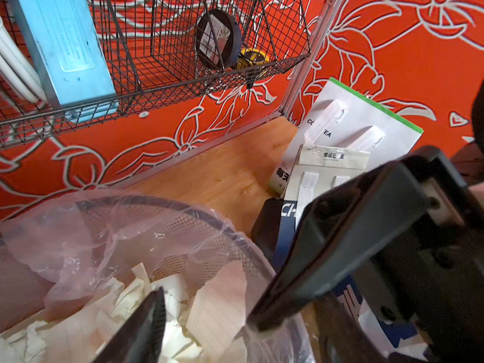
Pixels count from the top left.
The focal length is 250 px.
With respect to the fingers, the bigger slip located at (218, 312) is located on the left.
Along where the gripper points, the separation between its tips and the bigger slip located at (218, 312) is 7.0 centimeters.
